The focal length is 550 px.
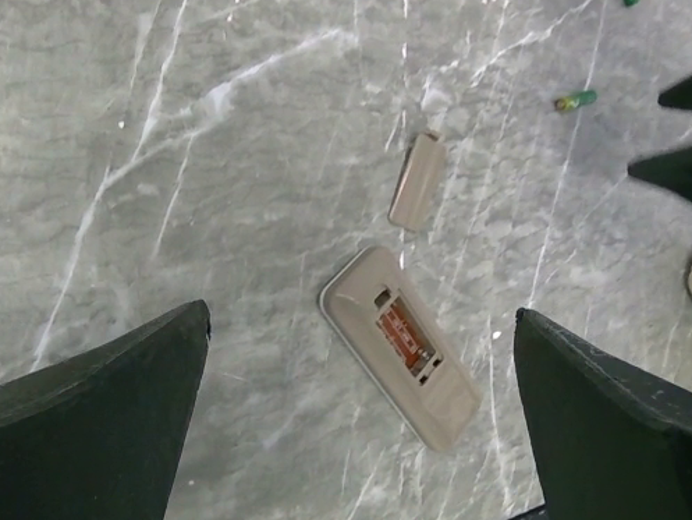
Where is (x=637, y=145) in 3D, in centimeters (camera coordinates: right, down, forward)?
(26.1, -10.3, 46.9)

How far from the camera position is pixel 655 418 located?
0.246 feet

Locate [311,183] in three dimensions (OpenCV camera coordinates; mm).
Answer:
(-18, -41, 291)

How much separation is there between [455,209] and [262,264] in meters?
0.138

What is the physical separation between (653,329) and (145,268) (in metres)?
0.452

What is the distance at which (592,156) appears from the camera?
43.2 centimetres

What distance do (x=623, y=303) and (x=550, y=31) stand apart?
0.237 meters

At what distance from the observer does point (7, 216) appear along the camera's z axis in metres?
0.219

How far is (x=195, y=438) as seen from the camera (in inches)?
10.28

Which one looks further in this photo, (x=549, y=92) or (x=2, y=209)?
(x=549, y=92)

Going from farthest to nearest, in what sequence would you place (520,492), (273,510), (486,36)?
(520,492) > (486,36) > (273,510)

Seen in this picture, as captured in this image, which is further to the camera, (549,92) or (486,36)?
(549,92)

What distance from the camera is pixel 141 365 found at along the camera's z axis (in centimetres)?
11.0

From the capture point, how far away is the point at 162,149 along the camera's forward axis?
250 millimetres

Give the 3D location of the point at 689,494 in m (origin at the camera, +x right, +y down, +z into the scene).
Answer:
(0.042, 0.028, 0.063)

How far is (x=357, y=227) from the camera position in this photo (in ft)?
1.010

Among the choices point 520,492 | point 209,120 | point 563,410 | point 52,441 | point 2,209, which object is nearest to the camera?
point 52,441

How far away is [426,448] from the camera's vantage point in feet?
1.116

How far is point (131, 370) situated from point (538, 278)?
343mm

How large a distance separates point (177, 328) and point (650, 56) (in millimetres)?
518

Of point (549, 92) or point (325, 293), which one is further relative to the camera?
point (549, 92)

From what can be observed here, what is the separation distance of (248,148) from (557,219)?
0.824 ft

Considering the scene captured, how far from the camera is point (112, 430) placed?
0.100 metres
